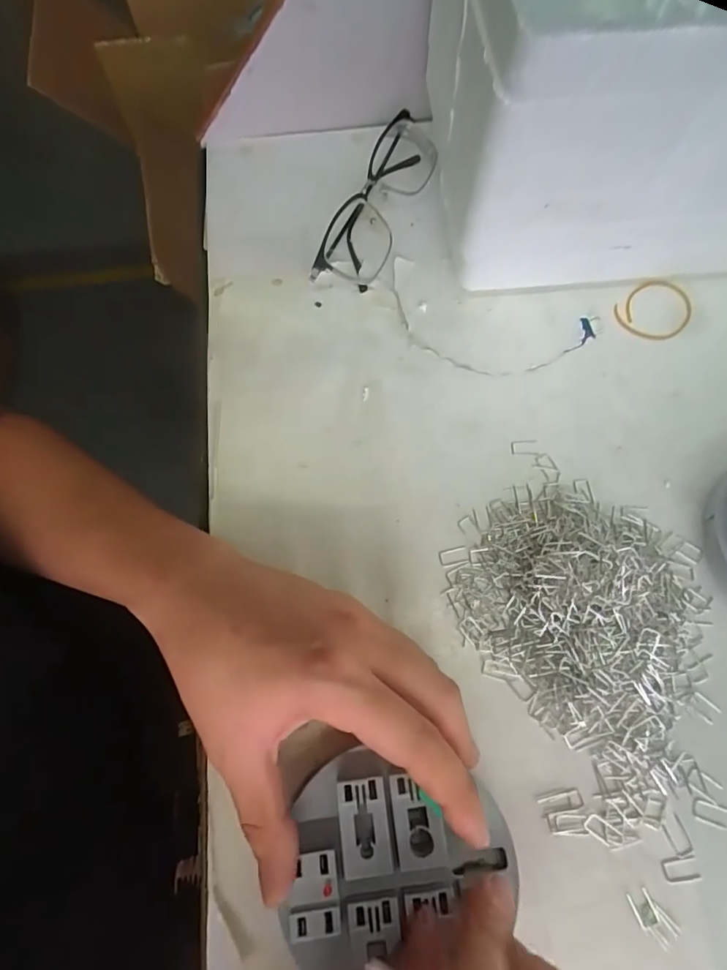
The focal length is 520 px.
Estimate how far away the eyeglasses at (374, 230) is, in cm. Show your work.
Endpoints: (404, 108), (315, 280)
Actual span ≈ 13.2 cm
Span in pixels = √((404 - 315)² + (280 - 108)²) = 194 px
Depth = focal length · actual span / span in pixels = 520 · 13.2 / 194 = 35.4 cm
